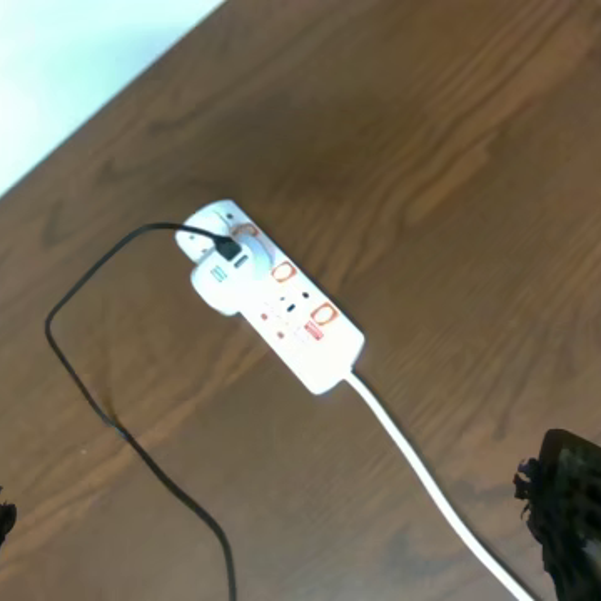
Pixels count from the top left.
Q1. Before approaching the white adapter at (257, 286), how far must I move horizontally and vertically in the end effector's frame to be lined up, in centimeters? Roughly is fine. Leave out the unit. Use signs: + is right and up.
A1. [1, -12]

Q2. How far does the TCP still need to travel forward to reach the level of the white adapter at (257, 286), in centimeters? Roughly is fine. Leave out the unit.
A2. 37

